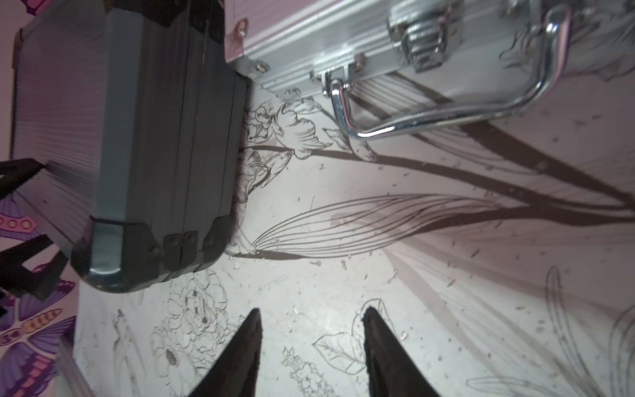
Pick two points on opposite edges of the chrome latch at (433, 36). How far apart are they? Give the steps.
Actual size ≈ 3.5 cm
Opposite edges: (390, 37), (460, 36)
Apparent size = √((460 - 390)² + (37 - 36)²) = 70 px
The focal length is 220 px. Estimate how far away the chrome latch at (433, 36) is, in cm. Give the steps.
Depth = focal length · actual size / apparent size = 220 · 3.5 / 70 = 11.0 cm
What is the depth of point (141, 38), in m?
0.126
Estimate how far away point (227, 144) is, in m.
0.190
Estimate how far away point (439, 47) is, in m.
0.111
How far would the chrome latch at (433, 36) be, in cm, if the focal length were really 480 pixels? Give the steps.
Depth = focal length · actual size / apparent size = 480 · 3.5 / 70 = 24.0 cm
